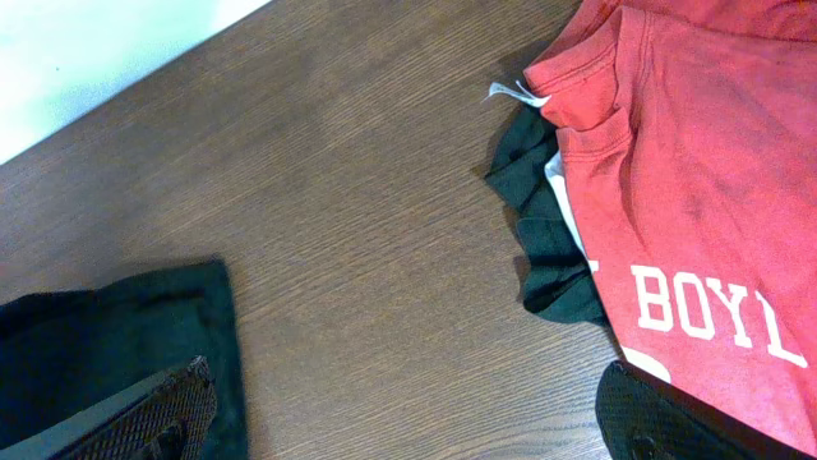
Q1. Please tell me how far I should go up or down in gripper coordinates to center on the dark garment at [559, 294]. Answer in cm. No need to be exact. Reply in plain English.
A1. Move the gripper 9 cm down.

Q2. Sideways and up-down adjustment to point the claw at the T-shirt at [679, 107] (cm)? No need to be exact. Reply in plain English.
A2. Go 18 cm right and 3 cm up.

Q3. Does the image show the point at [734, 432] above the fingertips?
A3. No.

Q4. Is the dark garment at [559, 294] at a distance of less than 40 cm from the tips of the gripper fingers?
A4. yes

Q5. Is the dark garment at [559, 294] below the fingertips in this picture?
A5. No.

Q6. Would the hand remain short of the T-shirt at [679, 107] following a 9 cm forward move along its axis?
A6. yes

